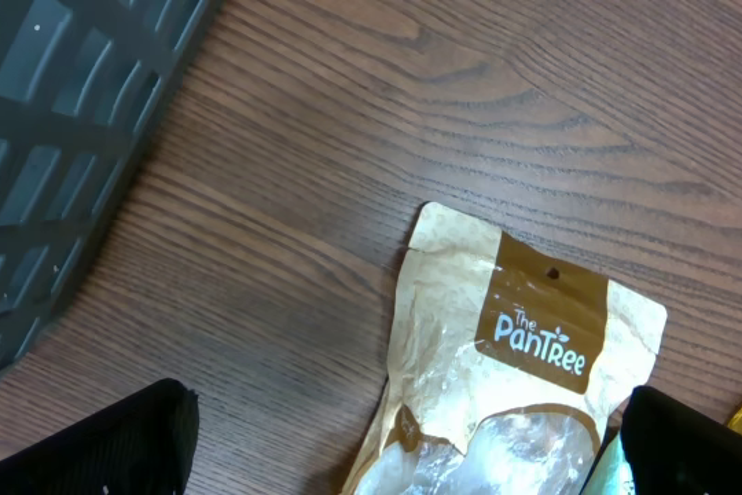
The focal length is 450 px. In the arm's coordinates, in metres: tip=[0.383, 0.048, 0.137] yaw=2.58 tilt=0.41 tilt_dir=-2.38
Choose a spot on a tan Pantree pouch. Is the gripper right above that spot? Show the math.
Tan Pantree pouch: at (526, 337)
Going straight down, the gripper lands at: (372, 296)
Error right in the picture ≈ 0.073 m
Error up in the picture ≈ -0.016 m
Picture right, in the arm's axes = (cos(yaw), sin(yaw)) = (cos(2.58), sin(2.58)) = (-0.846, 0.533)
Picture up, in the arm's axes = (-sin(yaw), cos(yaw)) = (-0.533, -0.846)
Move = error right × picture right + error up × picture up = 0.073 × (-0.846, 0.533) + (-0.016) × (-0.533, -0.846) = (-0.053, 0.052) m
Goal = tip + move = (0.383, 0.048) + (-0.053, 0.052) = (0.330, 0.100) m
Length of the move = √((-0.053)² + 0.052²) = 0.074 m
Lined up (within 0.02 m)? 0.074 ≥ 0.02, so no
